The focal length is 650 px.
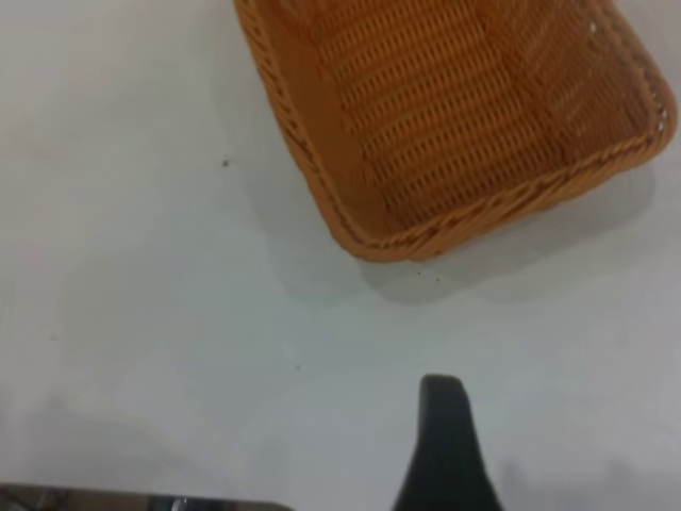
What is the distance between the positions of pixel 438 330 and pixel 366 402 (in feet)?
0.219

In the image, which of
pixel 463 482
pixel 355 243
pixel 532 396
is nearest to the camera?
pixel 463 482

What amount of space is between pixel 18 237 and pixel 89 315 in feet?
0.324

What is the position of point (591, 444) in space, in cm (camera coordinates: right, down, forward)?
(15.0, 10.8, 38.3)

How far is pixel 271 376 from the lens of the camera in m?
0.438

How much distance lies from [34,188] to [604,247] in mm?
437

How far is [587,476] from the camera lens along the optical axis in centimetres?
37.8

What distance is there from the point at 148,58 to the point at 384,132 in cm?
22.4

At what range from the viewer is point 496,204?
34.1 cm

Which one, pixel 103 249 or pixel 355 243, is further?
pixel 103 249

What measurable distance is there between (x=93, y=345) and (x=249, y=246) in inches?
5.28

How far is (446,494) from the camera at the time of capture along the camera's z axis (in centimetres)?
8.7

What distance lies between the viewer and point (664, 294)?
1.325ft

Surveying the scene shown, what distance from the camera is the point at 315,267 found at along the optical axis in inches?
18.07

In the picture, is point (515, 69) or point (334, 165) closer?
point (334, 165)

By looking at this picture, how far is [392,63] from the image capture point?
19.44 inches

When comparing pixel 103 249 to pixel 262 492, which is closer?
pixel 262 492

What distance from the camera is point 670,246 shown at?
41.3 cm

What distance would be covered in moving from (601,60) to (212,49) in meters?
0.308

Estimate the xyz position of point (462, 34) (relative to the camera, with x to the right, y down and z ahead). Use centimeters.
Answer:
(9.6, -17.1, 49.2)

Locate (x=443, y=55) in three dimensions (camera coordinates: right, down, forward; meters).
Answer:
(0.081, -0.153, 0.488)

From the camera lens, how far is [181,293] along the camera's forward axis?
47.4cm

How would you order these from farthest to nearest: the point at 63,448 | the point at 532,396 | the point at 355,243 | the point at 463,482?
the point at 63,448 > the point at 532,396 > the point at 355,243 > the point at 463,482
